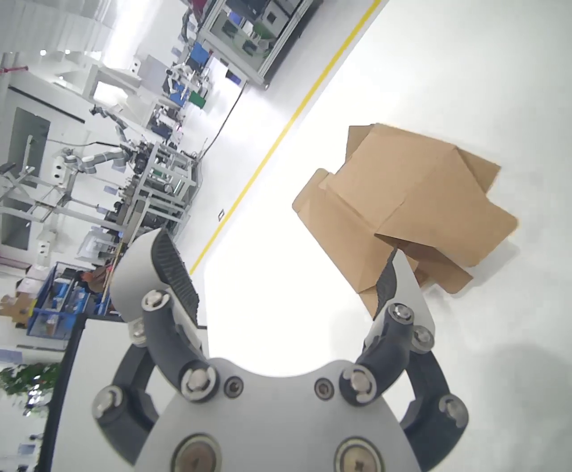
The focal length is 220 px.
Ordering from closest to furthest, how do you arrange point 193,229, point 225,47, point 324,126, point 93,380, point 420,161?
point 420,161 < point 324,126 < point 93,380 < point 225,47 < point 193,229

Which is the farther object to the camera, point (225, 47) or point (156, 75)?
point (156, 75)

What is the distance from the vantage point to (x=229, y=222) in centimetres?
220.1

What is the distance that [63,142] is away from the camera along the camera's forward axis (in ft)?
17.92

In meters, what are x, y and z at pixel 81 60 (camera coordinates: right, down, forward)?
(-5.750, -5.179, 5.515)

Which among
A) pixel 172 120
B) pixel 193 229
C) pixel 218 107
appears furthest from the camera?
pixel 172 120

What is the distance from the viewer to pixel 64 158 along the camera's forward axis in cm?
272.6

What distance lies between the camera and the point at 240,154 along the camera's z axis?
252.4 centimetres

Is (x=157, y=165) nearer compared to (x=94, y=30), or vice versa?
(x=157, y=165)

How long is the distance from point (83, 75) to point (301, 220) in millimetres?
9234

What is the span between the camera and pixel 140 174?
3246 millimetres

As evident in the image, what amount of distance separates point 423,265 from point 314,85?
203.4 cm

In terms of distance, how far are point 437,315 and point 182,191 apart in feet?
12.86

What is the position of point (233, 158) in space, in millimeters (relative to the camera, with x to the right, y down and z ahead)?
(-577, -1013, 2678)

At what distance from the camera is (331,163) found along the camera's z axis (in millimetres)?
313

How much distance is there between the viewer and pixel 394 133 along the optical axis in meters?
0.17

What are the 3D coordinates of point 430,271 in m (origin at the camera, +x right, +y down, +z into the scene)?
(0.115, 0.026, 0.159)

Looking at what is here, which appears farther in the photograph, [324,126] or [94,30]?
[94,30]

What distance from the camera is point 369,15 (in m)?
1.46

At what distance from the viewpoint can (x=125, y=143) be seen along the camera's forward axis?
3.24 meters

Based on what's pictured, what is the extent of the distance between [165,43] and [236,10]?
541.3 centimetres

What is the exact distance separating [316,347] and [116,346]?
0.54m

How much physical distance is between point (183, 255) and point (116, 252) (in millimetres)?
1336
